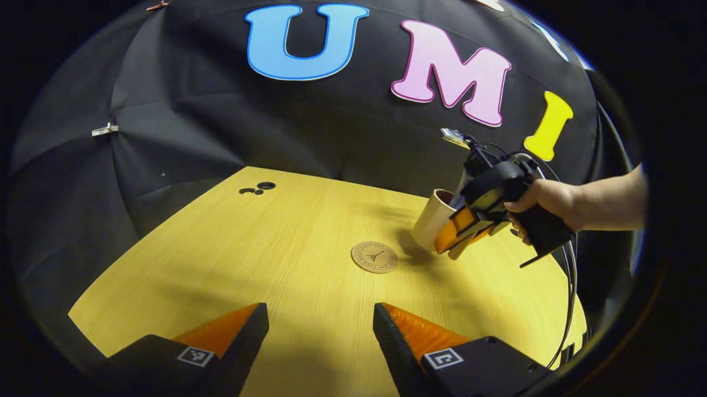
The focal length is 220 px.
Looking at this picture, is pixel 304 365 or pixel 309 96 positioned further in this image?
pixel 309 96

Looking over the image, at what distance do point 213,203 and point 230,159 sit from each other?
0.24 meters

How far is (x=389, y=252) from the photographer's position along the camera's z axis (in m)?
0.40

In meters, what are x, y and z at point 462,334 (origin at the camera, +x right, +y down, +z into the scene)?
(0.173, 0.221, 0.228)

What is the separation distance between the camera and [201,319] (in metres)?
0.18

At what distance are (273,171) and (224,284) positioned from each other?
0.50m

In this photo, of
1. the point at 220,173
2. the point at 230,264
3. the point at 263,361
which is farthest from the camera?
the point at 220,173

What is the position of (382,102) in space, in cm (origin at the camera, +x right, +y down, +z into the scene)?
(8.4, -28.3, 50.6)

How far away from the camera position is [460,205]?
33.1 cm

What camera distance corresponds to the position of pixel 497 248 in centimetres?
49.9

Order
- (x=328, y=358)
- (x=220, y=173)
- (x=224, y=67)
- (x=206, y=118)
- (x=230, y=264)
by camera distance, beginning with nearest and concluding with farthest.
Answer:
(x=328, y=358)
(x=230, y=264)
(x=224, y=67)
(x=206, y=118)
(x=220, y=173)

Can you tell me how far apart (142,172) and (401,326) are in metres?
0.75

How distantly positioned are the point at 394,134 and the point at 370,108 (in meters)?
0.10

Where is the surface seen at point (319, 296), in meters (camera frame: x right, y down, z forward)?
(-0.044, 0.157, 0.270)

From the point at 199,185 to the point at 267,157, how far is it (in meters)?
0.27

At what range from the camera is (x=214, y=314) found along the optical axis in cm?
19.2

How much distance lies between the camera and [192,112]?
1.517ft

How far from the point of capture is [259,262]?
0.999ft

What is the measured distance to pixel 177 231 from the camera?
30.9 cm

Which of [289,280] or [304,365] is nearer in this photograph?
[304,365]

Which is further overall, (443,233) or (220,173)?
(220,173)

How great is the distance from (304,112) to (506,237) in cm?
76.5

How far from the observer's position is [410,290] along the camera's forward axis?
0.31 m
